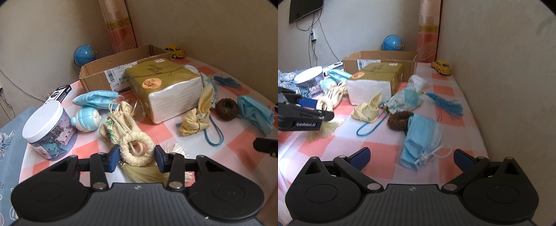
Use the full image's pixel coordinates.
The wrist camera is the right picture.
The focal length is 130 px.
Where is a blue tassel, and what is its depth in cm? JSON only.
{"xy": [448, 104], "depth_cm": 27.1}
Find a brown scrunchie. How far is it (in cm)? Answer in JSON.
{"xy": [399, 121], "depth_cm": 20.3}
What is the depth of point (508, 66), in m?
0.15
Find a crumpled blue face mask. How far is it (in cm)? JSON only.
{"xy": [422, 139], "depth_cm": 14.7}
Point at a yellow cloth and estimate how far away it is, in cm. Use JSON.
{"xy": [368, 109], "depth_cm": 21.0}
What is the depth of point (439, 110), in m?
0.26
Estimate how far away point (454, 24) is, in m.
0.42
